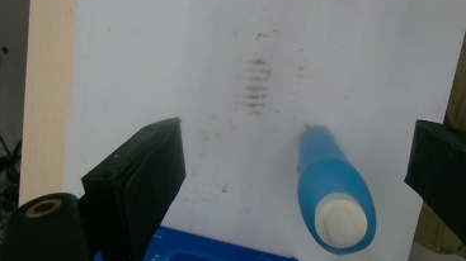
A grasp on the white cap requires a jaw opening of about 3.1 centimeters.
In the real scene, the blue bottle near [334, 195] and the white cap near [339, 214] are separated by 1.6 centimeters, point to point.
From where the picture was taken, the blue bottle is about 18.1 centimeters away.
